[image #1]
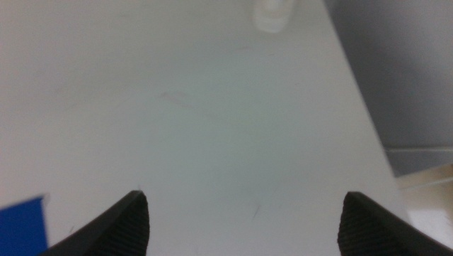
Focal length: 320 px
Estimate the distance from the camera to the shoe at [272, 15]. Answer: Judging by eye, the shoe at [272, 15] is 425mm from the camera.
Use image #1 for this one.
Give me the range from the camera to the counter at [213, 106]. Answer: The depth at the counter at [213, 106] is 408mm.
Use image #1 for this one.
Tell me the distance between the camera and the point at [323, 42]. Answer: The range from the camera to the point at [323, 42] is 423mm.
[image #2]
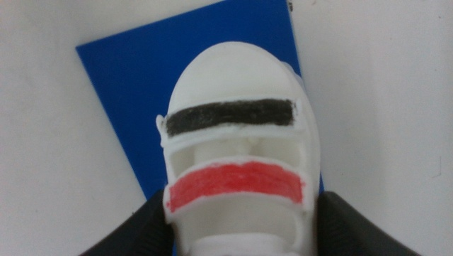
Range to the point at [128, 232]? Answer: In this image, the depth of the point at [128, 232] is roughly 85mm.
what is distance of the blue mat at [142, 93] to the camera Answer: The picture puts the blue mat at [142, 93] at a depth of 160mm.
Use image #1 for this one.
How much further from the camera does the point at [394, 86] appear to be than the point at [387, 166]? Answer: Seen from the camera, the point at [394, 86] lies further off than the point at [387, 166] by about 215mm.
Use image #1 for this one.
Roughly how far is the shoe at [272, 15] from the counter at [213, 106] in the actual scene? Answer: From the shoe at [272, 15] to the counter at [213, 106] it is 146mm.
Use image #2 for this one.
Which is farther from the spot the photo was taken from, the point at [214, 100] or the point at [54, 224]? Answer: Of the two, the point at [214, 100] and the point at [54, 224], the farther is the point at [54, 224].
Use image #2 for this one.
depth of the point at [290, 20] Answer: Along the camera's viewing axis, the point at [290, 20] is 161mm out.
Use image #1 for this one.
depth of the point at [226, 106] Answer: The camera sees the point at [226, 106] at a depth of 407mm.
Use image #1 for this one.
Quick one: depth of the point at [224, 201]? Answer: The depth at the point at [224, 201] is 372mm.
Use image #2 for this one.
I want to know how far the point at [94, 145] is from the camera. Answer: Seen from the camera, the point at [94, 145] lies at a depth of 163mm.
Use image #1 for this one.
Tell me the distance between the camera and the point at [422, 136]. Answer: The point at [422, 136] is at a depth of 547mm.
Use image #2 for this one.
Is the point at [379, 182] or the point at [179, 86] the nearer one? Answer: Of the point at [179, 86] and the point at [379, 182], the one nearer the lens is the point at [179, 86].
